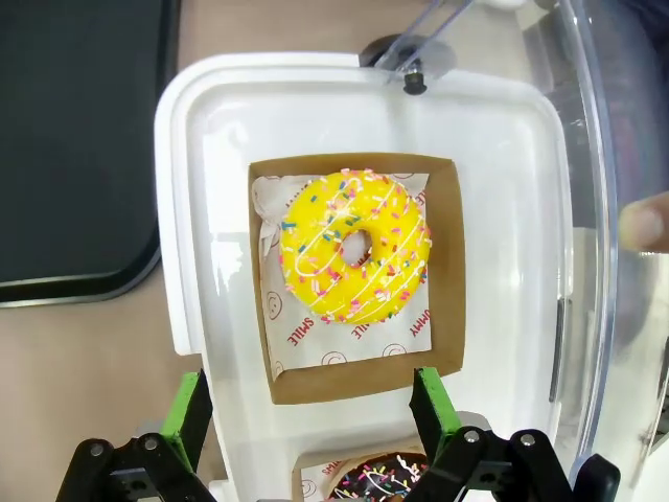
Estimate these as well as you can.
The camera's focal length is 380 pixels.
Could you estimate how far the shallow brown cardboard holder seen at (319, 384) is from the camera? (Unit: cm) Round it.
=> 23 cm.
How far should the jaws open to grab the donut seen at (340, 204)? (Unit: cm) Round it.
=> 9 cm.
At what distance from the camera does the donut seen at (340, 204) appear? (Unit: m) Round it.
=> 0.20 m.
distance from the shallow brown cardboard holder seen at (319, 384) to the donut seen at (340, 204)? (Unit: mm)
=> 113 mm.
